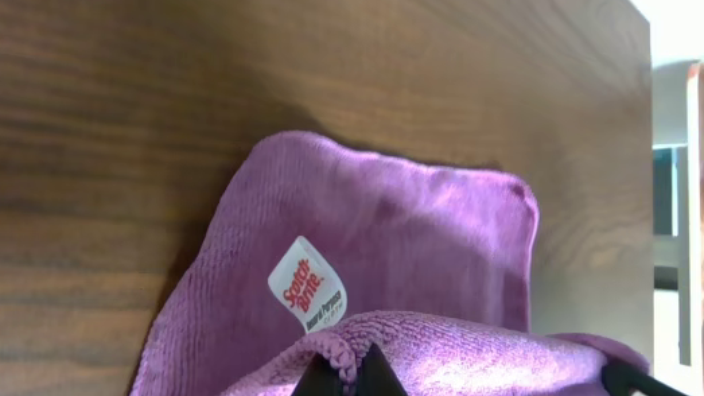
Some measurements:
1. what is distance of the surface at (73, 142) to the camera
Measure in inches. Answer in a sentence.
From the lens, the surface at (73, 142) is about 5.8 inches away.
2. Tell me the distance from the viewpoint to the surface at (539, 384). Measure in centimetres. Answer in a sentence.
From the viewpoint of this photo, the surface at (539, 384) is 23.0 centimetres away.
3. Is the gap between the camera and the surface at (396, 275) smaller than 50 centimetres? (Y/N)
Y
